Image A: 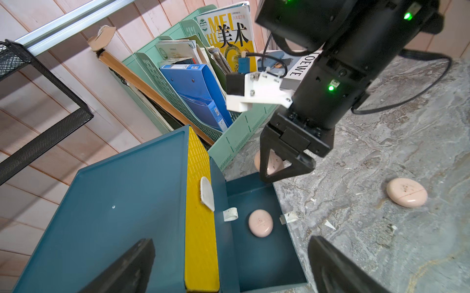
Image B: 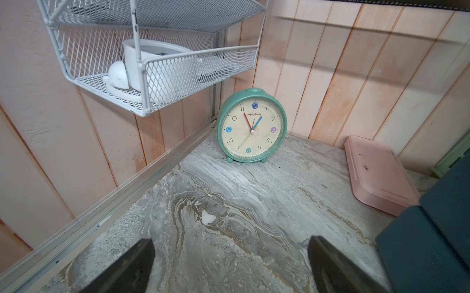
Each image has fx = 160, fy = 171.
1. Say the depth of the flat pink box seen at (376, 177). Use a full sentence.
The flat pink box seen at (376, 177) is at a depth of 27.5 cm.
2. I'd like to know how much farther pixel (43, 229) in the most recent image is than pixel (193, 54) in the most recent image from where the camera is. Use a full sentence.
Seen from the camera, pixel (43, 229) in the most recent image lies further off than pixel (193, 54) in the most recent image by about 4.1 cm.
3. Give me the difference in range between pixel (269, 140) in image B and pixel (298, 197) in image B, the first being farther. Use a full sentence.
The depth gap between pixel (298, 197) in image B and the farther pixel (269, 140) in image B is 4.1 cm.
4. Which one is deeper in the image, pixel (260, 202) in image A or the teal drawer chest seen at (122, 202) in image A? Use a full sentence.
Of the teal drawer chest seen at (122, 202) in image A and pixel (260, 202) in image A, the one sitting further away is pixel (260, 202) in image A.
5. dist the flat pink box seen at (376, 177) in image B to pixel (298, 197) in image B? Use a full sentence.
The flat pink box seen at (376, 177) in image B and pixel (298, 197) in image B are 13.9 cm apart.
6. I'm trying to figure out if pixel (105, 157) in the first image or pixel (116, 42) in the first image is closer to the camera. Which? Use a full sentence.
Checking pixel (105, 157) in the first image against pixel (116, 42) in the first image, the one with less depth is pixel (116, 42) in the first image.
